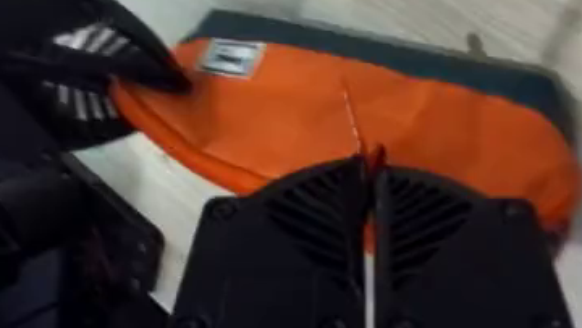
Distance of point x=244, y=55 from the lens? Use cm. 29.7 cm
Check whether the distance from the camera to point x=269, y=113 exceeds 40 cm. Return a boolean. false
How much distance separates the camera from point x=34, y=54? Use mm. 266 mm
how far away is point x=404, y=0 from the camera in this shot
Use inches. 11.1 in
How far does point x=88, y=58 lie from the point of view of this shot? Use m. 0.277 m
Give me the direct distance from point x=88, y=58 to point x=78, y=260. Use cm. 29.6 cm
